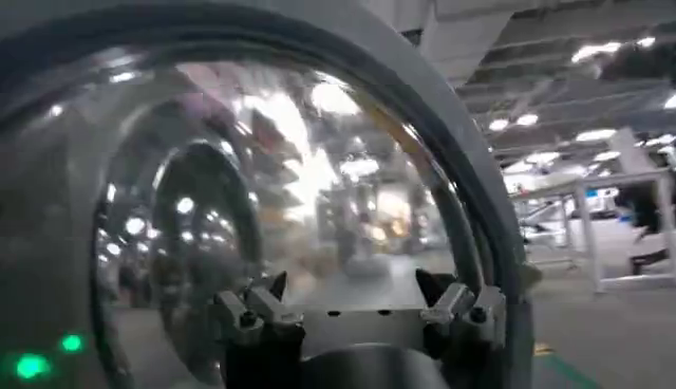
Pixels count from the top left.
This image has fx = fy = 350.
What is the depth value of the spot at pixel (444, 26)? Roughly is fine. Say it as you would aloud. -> five hundred fifty-seven centimetres
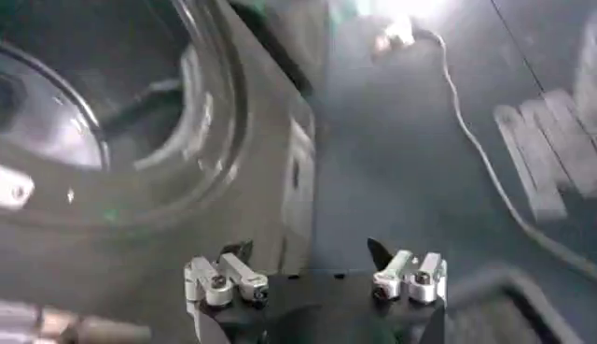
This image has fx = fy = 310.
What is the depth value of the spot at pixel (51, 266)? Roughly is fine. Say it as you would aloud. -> thirty-one centimetres
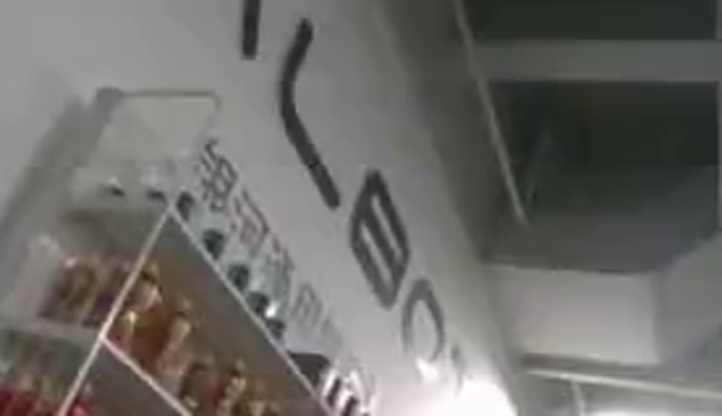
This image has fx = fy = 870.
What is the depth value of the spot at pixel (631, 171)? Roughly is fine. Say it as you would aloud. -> five hundred fifty-six centimetres
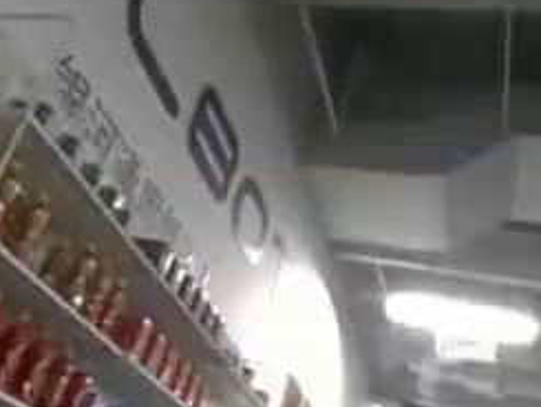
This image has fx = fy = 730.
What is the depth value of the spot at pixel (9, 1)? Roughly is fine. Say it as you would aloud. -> two hundred forty centimetres
